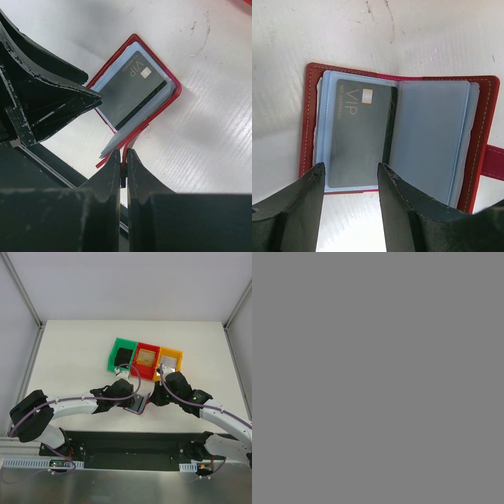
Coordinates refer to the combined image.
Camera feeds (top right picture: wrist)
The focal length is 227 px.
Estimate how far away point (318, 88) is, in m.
0.169
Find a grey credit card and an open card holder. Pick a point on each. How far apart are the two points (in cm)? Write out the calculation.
Grey credit card: at (357, 135), depth: about 18.1 cm
Open card holder: at (430, 138), depth: about 15.8 cm
Gap in the image plane: about 5.0 cm
Depth gap = 18.1 - 15.8 = 2.3 cm
Total distance = sqrt(gap in the image plane^2 + depth gap^2) = sqrt(5.0^2 + 2.3^2) = 5.5 cm
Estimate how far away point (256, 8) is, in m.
0.150
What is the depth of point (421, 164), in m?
0.165
